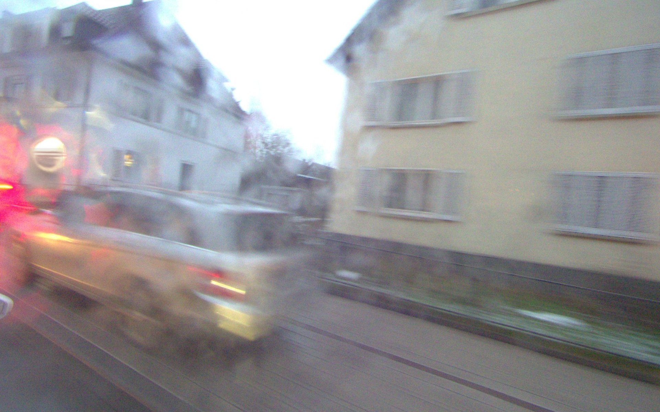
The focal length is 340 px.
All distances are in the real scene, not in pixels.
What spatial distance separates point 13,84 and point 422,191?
2374 centimetres

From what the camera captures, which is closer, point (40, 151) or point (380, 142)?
point (380, 142)

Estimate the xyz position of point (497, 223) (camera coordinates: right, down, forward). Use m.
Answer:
(3.91, 0.20, 8.00)

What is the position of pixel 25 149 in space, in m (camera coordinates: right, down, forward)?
(-16.68, -3.48, 18.49)

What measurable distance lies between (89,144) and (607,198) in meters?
20.3

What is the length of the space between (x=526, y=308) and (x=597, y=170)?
351 centimetres

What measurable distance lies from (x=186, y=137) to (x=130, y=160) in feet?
14.0

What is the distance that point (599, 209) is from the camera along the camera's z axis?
6.95 m

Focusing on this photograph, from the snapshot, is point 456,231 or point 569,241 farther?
point 456,231

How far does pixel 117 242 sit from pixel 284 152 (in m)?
33.7

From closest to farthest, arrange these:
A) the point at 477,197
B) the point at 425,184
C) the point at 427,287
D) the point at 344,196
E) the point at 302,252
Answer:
the point at 302,252, the point at 427,287, the point at 477,197, the point at 425,184, the point at 344,196

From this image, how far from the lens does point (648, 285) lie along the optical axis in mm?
5857

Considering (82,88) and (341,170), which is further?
(82,88)

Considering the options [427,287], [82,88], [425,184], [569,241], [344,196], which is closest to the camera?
[427,287]

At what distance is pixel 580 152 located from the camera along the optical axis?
23.6ft

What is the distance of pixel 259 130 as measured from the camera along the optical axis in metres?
6.80

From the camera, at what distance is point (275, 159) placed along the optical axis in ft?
121

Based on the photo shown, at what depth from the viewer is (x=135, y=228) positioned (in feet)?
11.2

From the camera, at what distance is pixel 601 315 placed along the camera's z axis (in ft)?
18.0

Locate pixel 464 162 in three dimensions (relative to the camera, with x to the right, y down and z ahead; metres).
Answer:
(3.33, -1.26, 8.46)

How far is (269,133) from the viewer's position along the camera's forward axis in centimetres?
3336

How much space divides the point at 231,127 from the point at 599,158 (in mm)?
23916

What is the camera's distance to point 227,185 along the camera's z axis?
2636cm
